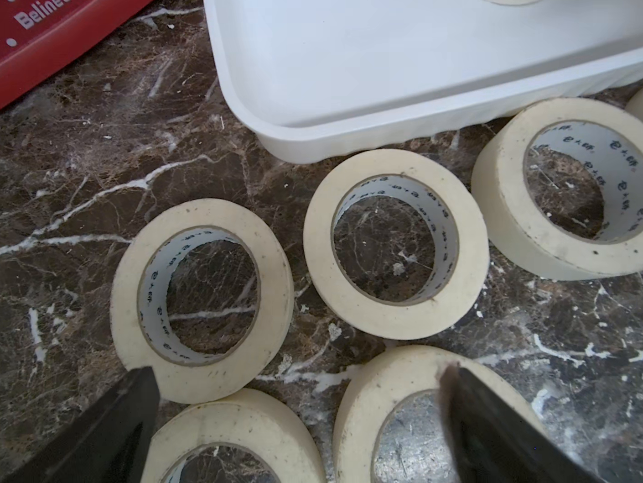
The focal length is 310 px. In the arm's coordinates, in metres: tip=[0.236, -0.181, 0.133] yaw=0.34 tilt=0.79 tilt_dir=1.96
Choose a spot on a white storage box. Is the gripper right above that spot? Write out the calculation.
White storage box: pixel (360, 55)
Where the gripper would land: (309, 346)
Error right in the image ≈ 0.050 m
Error up in the image ≈ 0.225 m
Image right, in the arm's axes = (cos(yaw), sin(yaw)) = (cos(0.34), sin(0.34)) = (0.943, 0.333)
Image up, in the arm's axes = (-sin(yaw), cos(yaw)) = (-0.333, 0.943)
Move = error right × image right + error up × image up = 0.050 × (0.943, 0.333) + 0.225 × (-0.333, 0.943) = (-0.028, 0.229) m
New position = tip + move = (0.236, -0.181) + (-0.028, 0.229) = (0.208, 0.048) m
Length of the move = √((-0.028)² + 0.229²) = 0.231 m
Lined up (within 0.02 m)? 0.231 ≥ 0.02, so no
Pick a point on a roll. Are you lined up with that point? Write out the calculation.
Roll: pixel (196, 377)
Where the gripper would land: (309, 346)
Error right in the image ≈ -0.065 m
Error up in the image ≈ -0.013 m
Image right, in the arm's axes = (cos(yaw), sin(yaw)) = (cos(0.34), sin(0.34)) = (0.943, 0.333)
Image up, in the arm's axes = (-sin(yaw), cos(yaw)) = (-0.333, 0.943)
Move = error right × image right + error up × image up = -0.065 × (0.943, 0.333) + (-0.013) × (-0.333, 0.943) = (-0.057, -0.034) m
New position = tip + move = (0.236, -0.181) + (-0.057, -0.034) = (0.179, -0.215) m
Length of the move = √((-0.057)² + (-0.034)²) = 0.066 m
Lined up (within 0.02 m)? 0.066 ≥ 0.02, so no
